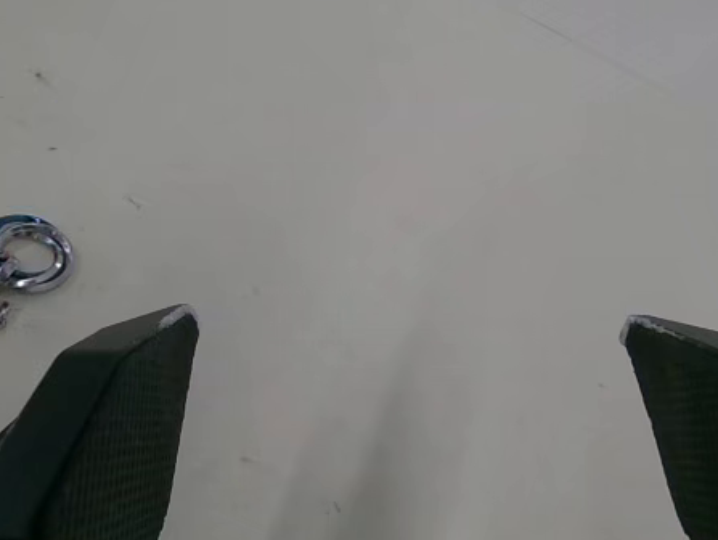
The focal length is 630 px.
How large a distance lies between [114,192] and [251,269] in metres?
0.04

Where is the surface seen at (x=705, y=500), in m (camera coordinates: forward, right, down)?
(0.078, 0.044, 0.029)

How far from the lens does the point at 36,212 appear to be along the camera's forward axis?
0.16 meters

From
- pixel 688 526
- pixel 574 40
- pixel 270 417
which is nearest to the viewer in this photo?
pixel 688 526

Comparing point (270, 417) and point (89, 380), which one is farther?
point (270, 417)

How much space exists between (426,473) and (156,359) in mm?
90

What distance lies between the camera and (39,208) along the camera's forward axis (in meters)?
0.16

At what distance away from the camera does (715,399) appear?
0.08 m

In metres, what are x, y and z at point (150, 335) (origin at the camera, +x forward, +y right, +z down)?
(0.082, -0.027, 0.008)

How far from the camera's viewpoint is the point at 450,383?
16.6cm

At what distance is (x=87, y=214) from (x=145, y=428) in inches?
3.91

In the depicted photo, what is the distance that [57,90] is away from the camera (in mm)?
179

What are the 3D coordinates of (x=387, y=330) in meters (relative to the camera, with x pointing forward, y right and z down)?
(0.170, 0.008, 0.016)

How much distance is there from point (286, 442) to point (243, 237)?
57mm

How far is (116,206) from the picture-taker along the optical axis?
0.539ft

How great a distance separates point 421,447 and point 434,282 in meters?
0.05

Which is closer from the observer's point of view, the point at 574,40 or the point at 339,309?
the point at 339,309

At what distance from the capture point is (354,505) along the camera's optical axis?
143 mm

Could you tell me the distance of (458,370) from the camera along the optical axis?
16.9cm

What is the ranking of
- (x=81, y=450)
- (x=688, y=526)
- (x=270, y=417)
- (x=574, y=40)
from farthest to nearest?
(x=574, y=40) > (x=270, y=417) > (x=688, y=526) > (x=81, y=450)

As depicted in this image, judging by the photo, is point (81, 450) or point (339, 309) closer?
point (81, 450)

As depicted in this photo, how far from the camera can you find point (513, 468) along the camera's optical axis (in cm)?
15.6

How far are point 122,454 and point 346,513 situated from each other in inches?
3.26
